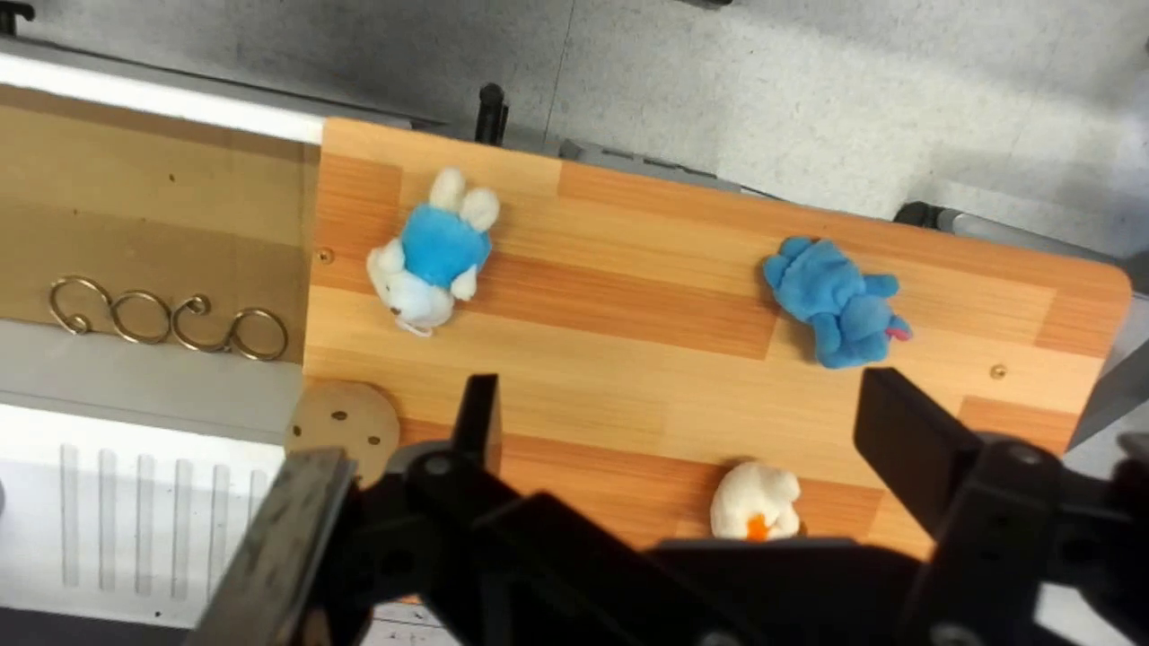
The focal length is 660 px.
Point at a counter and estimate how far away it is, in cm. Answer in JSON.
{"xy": [628, 376], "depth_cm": 32.9}
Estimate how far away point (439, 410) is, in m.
0.329
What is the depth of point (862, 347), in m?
0.304
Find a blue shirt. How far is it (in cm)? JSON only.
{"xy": [440, 247], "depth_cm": 27.3}
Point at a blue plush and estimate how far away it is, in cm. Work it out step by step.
Pixel: (836, 301)
Edge pixels: (799, 237), (883, 359)
Size in the image = sqrt((883 - 799)^2 + (359 - 237)^2) = 148 px
Physical size: about 6.8 cm
Distance = focal length * physical size / size in the image = 660 * 6.8 / 148 = 30.3 cm
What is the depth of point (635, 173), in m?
0.300
